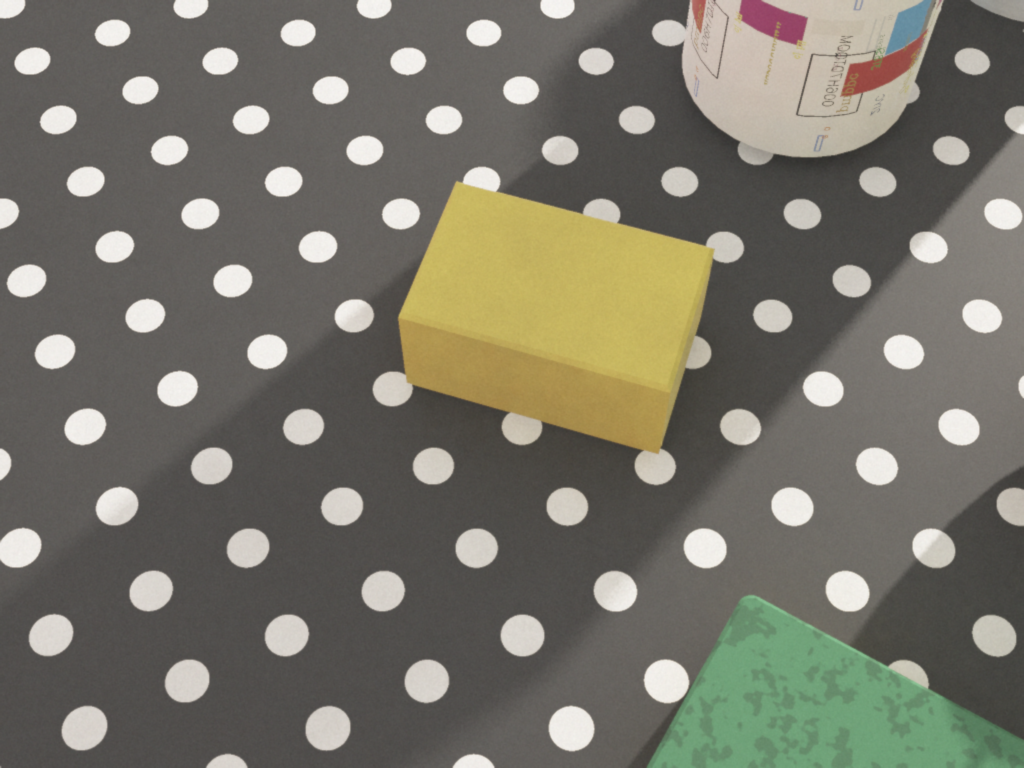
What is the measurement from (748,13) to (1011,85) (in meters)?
0.102

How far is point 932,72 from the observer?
1.396 ft

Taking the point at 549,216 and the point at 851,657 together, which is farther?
the point at 549,216

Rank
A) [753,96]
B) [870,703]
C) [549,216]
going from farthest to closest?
[753,96] → [549,216] → [870,703]

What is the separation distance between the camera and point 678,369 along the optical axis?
1.124ft

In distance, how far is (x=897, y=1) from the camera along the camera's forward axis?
35.4cm

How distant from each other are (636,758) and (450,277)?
11.9cm

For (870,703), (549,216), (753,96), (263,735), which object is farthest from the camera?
(753,96)

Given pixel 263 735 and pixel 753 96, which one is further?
pixel 753 96

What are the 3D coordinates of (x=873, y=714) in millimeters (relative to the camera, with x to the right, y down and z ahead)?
(75, 69, 304)

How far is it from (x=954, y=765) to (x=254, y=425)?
18.3cm

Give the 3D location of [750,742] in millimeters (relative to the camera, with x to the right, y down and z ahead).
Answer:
(49, 74, 301)

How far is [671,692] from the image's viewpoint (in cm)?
33.4

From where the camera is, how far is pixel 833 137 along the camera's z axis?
0.396 metres

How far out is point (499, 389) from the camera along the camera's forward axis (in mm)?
360

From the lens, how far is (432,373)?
0.364 m

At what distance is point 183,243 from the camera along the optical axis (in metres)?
0.396

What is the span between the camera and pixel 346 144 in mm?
412

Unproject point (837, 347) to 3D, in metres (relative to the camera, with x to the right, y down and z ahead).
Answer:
(0.084, -0.009, 0.379)

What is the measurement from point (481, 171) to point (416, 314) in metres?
0.077

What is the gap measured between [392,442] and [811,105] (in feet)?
0.462

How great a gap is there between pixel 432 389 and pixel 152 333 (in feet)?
0.248

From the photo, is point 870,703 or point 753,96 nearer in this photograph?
point 870,703
